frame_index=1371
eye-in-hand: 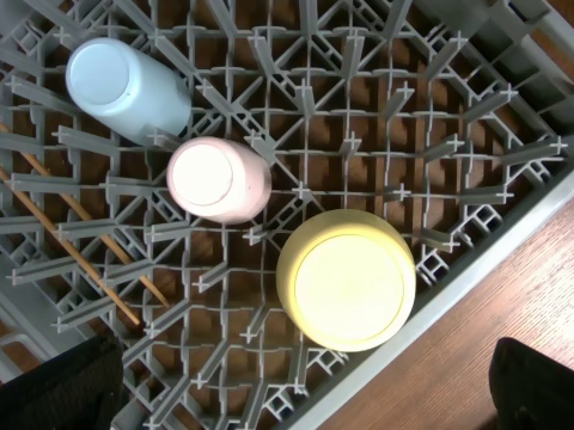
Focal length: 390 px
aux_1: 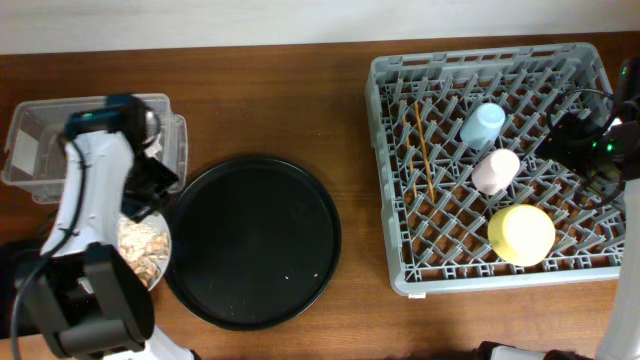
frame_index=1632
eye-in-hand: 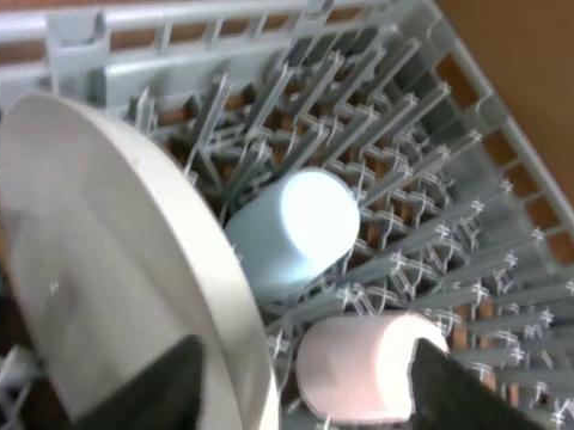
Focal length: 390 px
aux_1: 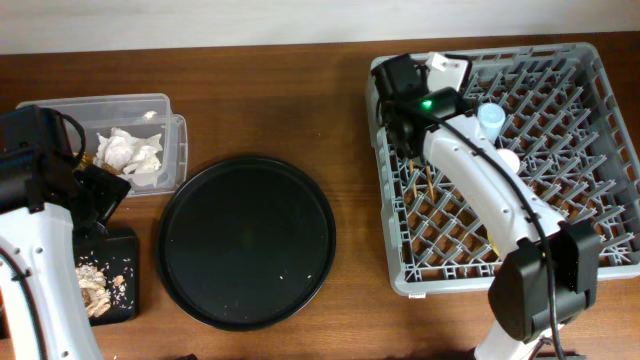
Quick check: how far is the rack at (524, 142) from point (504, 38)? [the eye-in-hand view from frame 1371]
~10.2 cm
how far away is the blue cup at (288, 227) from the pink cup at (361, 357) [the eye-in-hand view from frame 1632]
Best guess: 8.6 cm.
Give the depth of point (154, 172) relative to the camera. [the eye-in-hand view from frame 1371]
Roughly 38.6 cm from the viewpoint.
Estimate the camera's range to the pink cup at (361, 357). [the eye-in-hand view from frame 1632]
Depth: 22.1 cm.
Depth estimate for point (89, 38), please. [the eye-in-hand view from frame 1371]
Approximately 38.4 cm.
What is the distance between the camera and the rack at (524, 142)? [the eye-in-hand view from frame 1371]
Its depth is about 36.1 cm.
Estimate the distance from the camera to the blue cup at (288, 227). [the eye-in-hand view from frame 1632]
Approximately 22.0 cm.
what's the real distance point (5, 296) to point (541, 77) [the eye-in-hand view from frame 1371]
Just about 50.1 cm.
